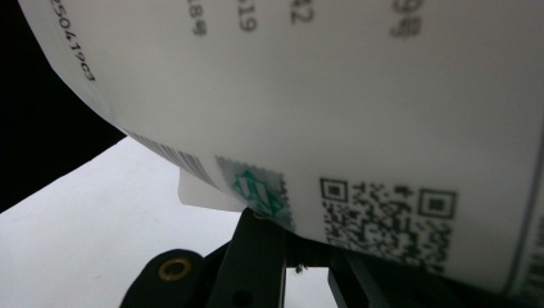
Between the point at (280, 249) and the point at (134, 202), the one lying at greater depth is the point at (134, 202).
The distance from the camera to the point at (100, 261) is 8.4in.
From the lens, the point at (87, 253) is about 8.8in away.
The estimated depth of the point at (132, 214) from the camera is 9.7in.
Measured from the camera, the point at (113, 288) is 7.5in away.
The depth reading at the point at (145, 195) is 10.4in.
